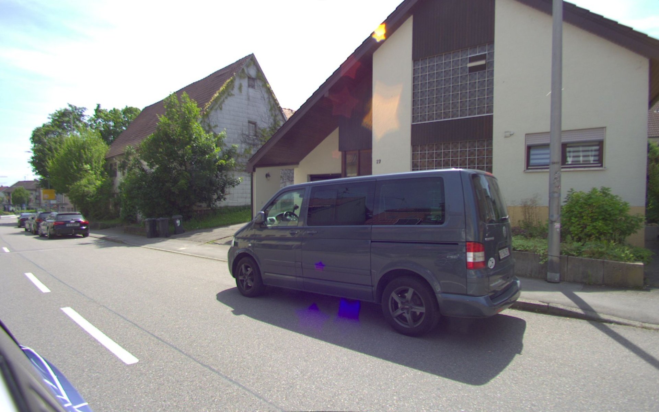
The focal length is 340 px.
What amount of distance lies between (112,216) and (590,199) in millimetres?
29171

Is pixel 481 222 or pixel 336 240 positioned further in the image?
pixel 336 240

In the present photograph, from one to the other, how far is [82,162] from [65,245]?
15067 mm

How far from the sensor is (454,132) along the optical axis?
10.5 m

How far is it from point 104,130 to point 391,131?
6383 centimetres

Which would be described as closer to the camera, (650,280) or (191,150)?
(650,280)

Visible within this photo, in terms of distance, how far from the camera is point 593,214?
6.64 m

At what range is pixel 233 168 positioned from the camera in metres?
21.5

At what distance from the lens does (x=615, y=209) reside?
6.70 m

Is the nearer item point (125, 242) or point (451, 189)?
point (451, 189)

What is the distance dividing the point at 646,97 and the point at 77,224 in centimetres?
2430

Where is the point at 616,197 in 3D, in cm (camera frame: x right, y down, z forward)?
(593, -15, 695)

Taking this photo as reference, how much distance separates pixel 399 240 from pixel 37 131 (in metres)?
68.1

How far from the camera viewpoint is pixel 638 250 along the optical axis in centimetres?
572

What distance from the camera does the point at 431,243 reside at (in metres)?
3.80

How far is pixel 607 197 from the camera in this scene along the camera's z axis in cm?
694

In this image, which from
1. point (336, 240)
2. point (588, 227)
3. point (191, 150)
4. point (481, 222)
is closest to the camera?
point (481, 222)

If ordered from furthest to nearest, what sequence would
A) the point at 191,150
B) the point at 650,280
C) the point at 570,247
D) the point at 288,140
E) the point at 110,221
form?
the point at 110,221, the point at 191,150, the point at 288,140, the point at 570,247, the point at 650,280

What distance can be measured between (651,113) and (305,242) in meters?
8.69

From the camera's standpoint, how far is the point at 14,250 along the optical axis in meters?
14.0

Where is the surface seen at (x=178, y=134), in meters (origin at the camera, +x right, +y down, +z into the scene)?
(-7.87, -3.70, 18.53)

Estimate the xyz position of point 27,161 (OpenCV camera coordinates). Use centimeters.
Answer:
(-4483, -639, 5164)

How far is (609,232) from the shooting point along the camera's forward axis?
6.84 meters
